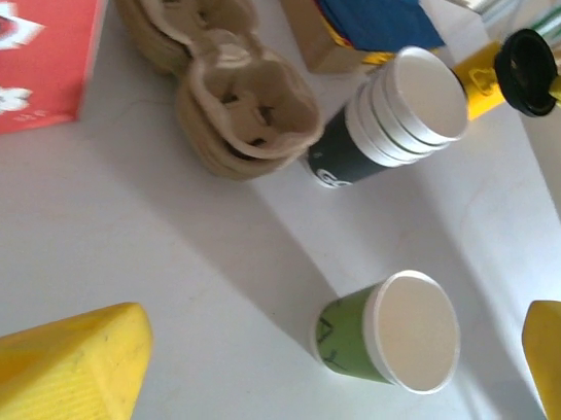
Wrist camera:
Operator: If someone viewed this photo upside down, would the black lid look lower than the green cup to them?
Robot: yes
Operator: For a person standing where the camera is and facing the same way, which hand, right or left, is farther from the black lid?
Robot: left
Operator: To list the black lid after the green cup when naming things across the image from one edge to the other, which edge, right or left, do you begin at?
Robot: left
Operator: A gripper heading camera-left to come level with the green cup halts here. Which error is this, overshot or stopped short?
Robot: overshot
